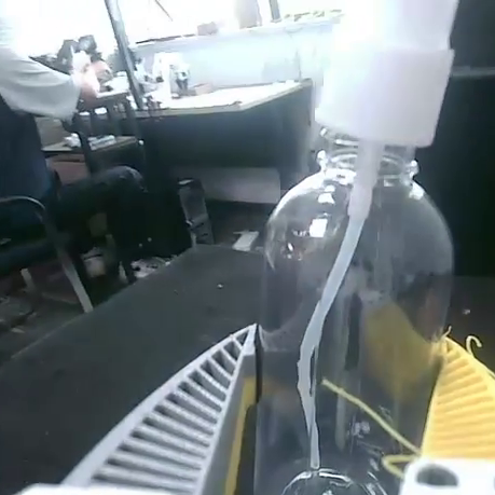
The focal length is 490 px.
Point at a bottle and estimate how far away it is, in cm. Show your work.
Location: (376, 358)
Opposite edges: (260, 321), (441, 334)
Apparent size = √((441 - 260)² + (334 - 321)²) = 181 px
Physical size ≈ 4.0 cm
Depth = focal length × physical size / apparent size = 490 × 4.0 / 181 = 10.8 cm
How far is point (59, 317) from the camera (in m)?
1.781
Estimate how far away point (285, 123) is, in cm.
201.4
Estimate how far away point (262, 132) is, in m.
2.014
